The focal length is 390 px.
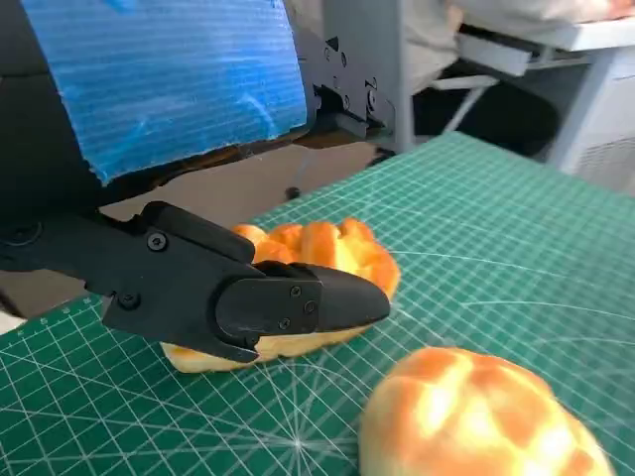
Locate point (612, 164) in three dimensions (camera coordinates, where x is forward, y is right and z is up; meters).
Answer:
(1.113, 0.857, 0.221)

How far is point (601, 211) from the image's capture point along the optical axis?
0.28m

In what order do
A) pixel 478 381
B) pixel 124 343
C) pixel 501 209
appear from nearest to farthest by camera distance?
pixel 478 381 → pixel 124 343 → pixel 501 209

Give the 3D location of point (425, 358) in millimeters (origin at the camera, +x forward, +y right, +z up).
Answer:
(126, 35, -38)

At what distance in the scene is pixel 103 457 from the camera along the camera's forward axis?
0.13m

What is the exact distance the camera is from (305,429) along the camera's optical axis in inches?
5.74

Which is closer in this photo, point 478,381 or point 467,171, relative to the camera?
point 478,381

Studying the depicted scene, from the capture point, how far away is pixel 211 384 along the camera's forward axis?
0.517ft

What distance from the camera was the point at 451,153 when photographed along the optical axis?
13.30 inches

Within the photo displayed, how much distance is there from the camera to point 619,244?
0.25 meters

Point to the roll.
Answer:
(323, 242)

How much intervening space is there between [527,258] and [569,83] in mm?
910

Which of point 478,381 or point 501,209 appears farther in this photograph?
point 501,209

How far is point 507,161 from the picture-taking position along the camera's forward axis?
0.33 metres

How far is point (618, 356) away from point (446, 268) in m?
0.09

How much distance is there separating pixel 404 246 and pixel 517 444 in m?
0.14

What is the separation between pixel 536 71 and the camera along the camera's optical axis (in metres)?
0.95

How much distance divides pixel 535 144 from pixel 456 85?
32.9 cm
